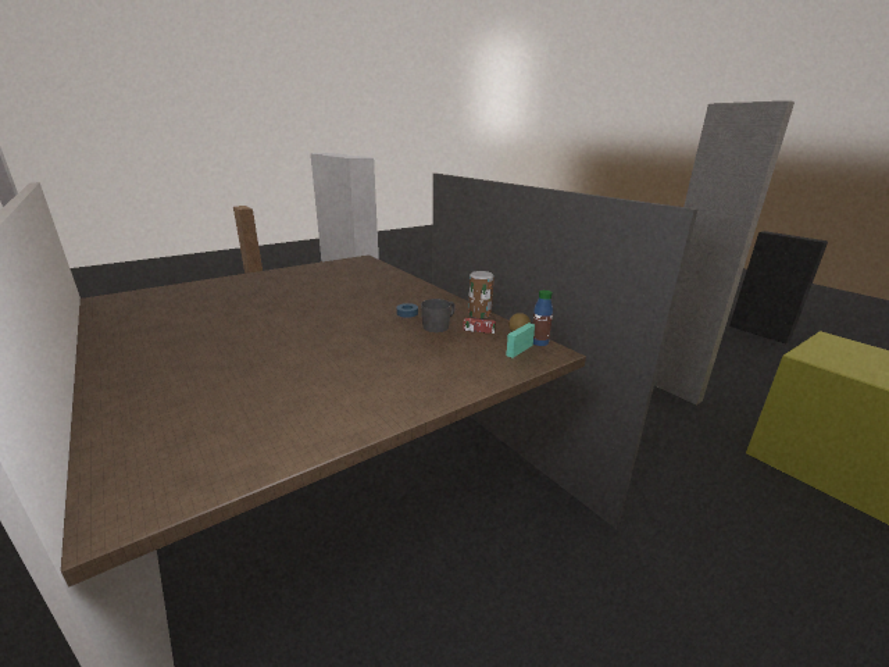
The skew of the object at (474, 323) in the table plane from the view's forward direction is 78 deg.
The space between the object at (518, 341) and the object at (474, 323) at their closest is 9 centimeters.
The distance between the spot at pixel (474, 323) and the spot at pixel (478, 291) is 10 centimeters.
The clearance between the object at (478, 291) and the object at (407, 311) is 14 centimeters.
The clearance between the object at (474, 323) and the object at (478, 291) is 6 centimeters.
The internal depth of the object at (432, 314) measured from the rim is 6 centimeters.
